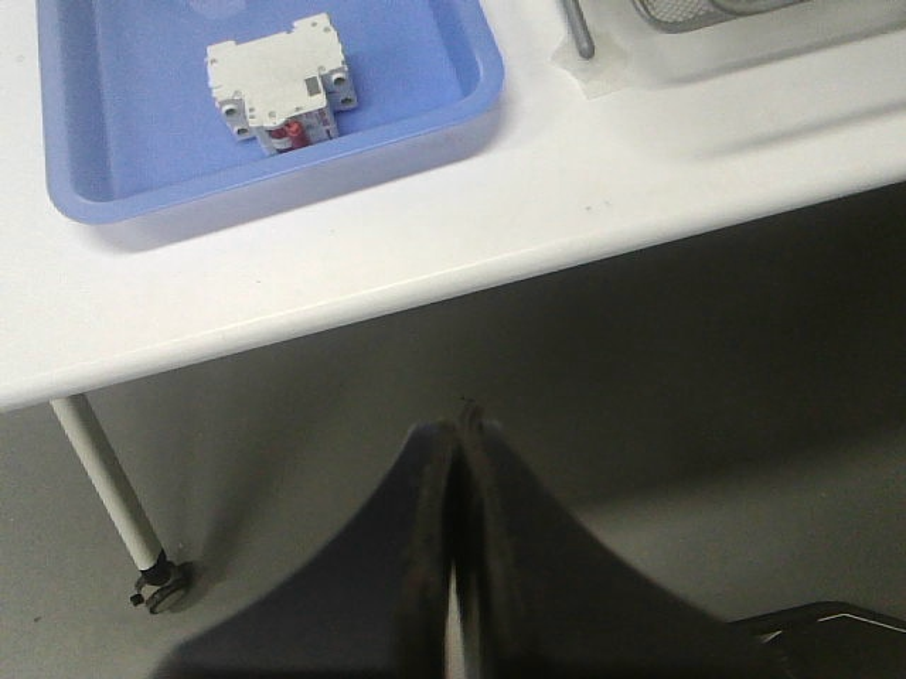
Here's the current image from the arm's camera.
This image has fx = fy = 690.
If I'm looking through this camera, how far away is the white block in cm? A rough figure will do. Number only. 38
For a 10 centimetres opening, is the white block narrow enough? Yes
